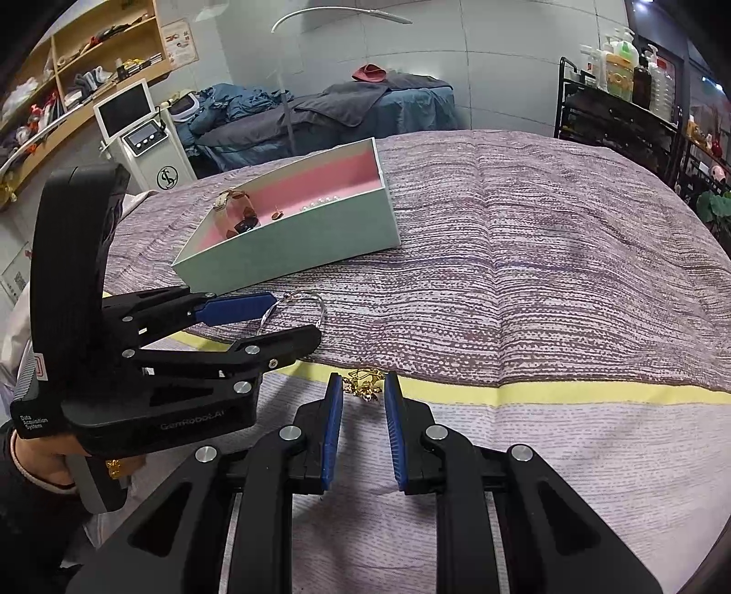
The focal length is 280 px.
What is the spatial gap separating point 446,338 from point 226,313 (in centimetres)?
13.8

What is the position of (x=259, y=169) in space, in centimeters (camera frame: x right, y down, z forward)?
(-20.7, -27.1, 47.4)

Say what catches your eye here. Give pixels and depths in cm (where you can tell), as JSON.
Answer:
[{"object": "bedspread", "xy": [526, 274], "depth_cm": 15.3}, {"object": "blue-covered bed", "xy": [328, 110], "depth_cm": 71.8}, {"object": "white machine", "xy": [142, 132]}]

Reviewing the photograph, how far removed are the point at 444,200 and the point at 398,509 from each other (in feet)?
0.753

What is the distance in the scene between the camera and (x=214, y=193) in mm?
432

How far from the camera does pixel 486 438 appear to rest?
101 millimetres

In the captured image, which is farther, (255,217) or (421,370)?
(255,217)

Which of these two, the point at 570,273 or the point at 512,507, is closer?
the point at 512,507

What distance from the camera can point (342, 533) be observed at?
8.7 centimetres

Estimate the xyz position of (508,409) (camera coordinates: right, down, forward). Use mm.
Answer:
(63, 45, 107)

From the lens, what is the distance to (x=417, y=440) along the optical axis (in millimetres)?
77

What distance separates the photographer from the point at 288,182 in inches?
11.78

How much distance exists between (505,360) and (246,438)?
0.467 feet

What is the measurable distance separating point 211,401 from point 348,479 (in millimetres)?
66

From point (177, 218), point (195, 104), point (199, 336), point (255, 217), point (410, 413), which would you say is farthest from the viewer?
point (195, 104)

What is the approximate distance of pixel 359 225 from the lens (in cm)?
18.9

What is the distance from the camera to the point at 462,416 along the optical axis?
113 millimetres

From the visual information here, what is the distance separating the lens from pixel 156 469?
0.122m
